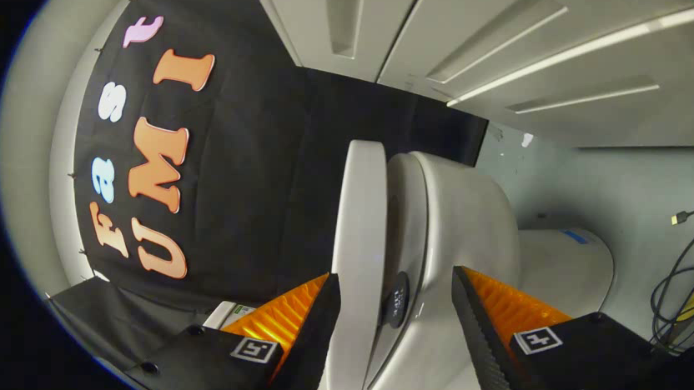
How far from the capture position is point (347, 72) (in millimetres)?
366

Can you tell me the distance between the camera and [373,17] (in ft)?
0.593

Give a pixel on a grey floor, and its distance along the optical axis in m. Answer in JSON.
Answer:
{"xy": [601, 188], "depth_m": 0.342}

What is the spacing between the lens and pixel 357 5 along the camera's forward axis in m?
0.168

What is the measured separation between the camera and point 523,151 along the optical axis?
0.596m

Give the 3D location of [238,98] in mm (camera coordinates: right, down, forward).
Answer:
(-432, -405, 939)

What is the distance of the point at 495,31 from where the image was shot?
140 millimetres

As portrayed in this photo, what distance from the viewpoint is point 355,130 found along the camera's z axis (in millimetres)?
993

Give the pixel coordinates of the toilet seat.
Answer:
[408, 222]

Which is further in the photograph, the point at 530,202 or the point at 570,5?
the point at 530,202

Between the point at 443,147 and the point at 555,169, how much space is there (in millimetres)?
569

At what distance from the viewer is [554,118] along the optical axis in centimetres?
26.4

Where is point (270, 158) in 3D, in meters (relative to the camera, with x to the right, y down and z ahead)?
(-0.296, -0.151, 1.013)

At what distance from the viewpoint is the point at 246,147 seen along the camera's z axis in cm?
99.6

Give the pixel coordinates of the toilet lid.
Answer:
(359, 255)

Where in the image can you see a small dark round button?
[397,299]

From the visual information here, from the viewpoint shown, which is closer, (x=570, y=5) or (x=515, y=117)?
(x=570, y=5)

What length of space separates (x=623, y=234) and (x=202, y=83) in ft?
4.453

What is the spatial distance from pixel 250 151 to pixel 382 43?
867 mm

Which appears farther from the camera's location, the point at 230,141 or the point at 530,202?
the point at 230,141

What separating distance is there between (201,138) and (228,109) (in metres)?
0.178

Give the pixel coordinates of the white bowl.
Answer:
[472, 222]
